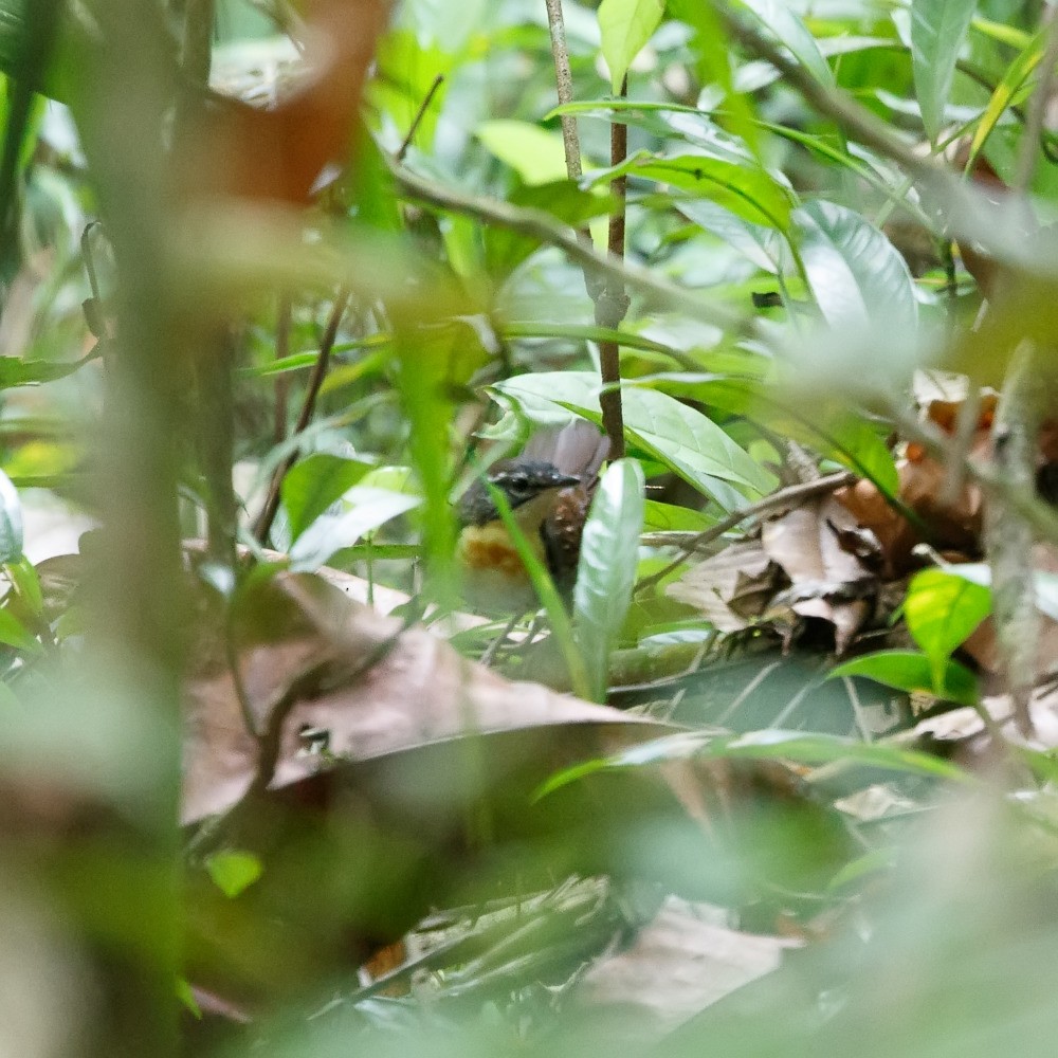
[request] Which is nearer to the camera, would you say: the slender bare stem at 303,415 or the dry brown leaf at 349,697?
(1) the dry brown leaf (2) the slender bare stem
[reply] 1
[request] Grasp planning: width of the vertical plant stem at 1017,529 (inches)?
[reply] 0.5in.
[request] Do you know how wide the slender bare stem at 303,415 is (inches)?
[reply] 0.2in.
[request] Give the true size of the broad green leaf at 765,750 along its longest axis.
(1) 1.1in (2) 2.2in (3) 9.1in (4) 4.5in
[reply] 4
